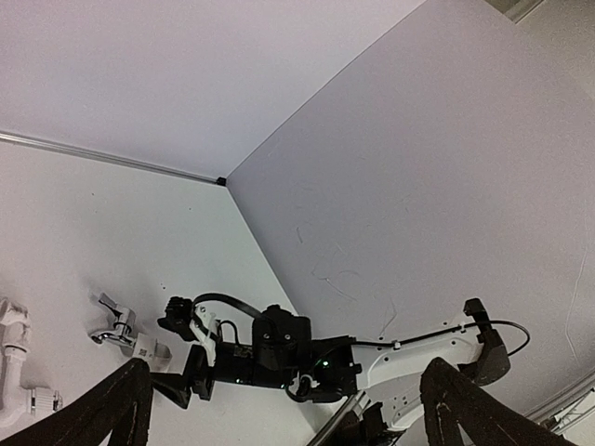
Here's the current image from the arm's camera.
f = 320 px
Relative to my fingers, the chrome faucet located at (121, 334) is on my left.
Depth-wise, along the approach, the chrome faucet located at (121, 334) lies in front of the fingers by 21.5 centimeters.
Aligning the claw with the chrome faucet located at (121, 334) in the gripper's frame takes 24.1 centimeters to the left and 22.9 centimeters down.
